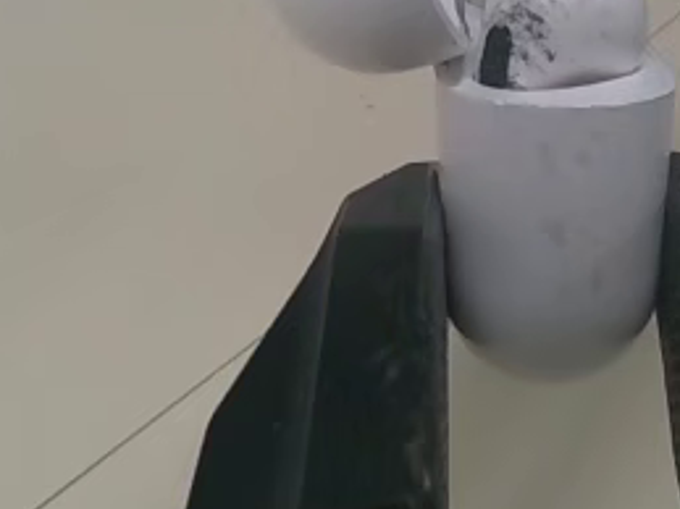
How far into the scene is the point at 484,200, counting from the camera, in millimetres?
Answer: ~84 millimetres
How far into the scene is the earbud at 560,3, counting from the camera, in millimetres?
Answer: ~80 millimetres
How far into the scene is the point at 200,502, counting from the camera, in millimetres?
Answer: ~66 millimetres
